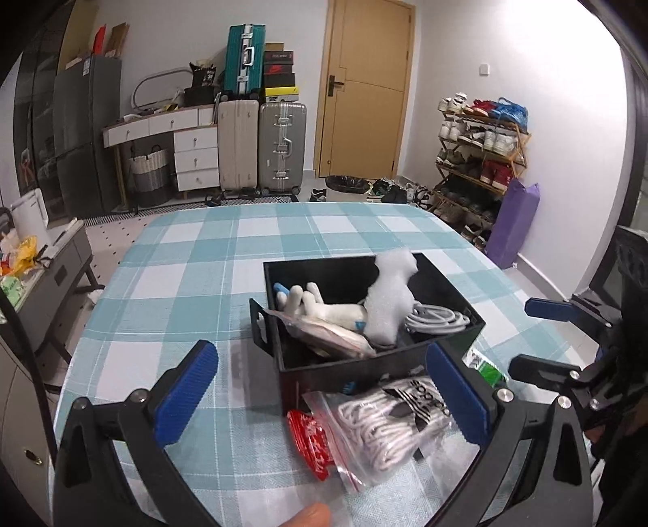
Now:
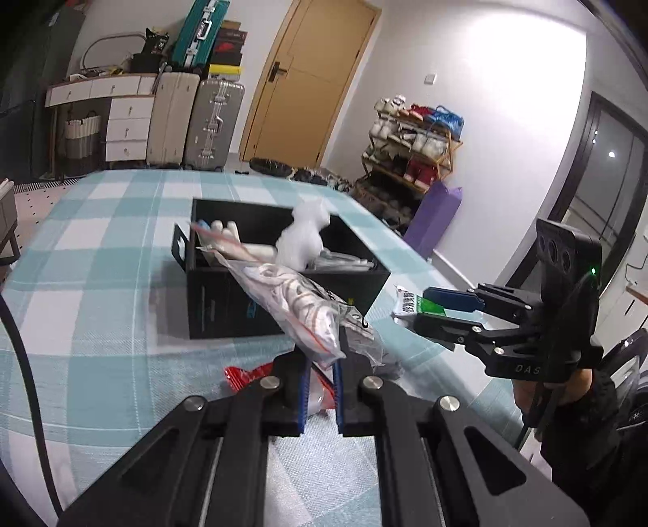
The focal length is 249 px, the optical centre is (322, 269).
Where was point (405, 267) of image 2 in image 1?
[492, 291]
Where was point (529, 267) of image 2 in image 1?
[609, 265]
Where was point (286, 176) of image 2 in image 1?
[365, 192]
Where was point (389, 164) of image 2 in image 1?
[464, 166]
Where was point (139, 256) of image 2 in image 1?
[218, 304]
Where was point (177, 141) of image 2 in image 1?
[249, 166]
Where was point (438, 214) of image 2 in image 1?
[519, 215]
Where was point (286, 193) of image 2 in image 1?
[367, 218]
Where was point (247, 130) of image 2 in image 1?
[318, 147]
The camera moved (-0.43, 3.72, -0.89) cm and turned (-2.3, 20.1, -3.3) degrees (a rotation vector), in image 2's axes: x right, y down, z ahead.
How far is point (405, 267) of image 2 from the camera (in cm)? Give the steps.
Match in image 1: (492, 291)
Lens distortion: too large to triangulate
Depth: about 42.8 cm
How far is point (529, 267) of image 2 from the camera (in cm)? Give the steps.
Match in image 1: (609, 265)
Lens distortion: too large to triangulate
Depth: about 138.7 cm
